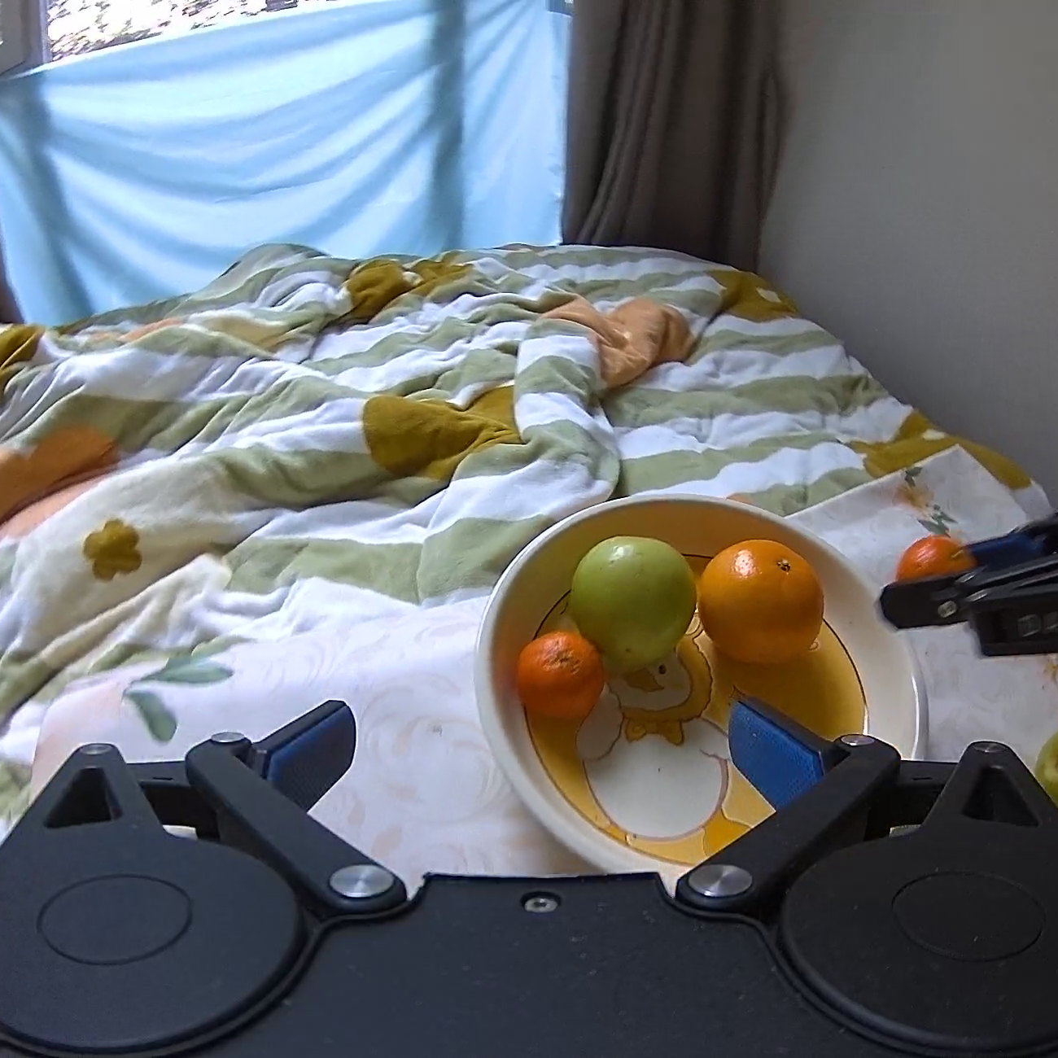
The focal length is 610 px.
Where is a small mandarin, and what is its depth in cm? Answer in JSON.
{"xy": [559, 674], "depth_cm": 22.7}
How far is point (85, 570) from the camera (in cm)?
47.1
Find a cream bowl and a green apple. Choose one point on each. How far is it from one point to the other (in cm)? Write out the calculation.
Cream bowl: at (903, 652), depth: about 23.9 cm
Green apple: at (635, 601), depth: about 23.6 cm
Gap in the image plane: about 13.0 cm
Depth gap = 23.9 - 23.6 = 0.3 cm
Distance = sqrt(gap in the image plane^2 + depth gap^2) = sqrt(13.0^2 + 0.3^2) = 13.0 cm
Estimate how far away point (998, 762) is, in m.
0.076
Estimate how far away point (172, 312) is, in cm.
83.3
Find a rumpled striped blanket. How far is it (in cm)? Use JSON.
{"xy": [297, 424], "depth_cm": 60.4}
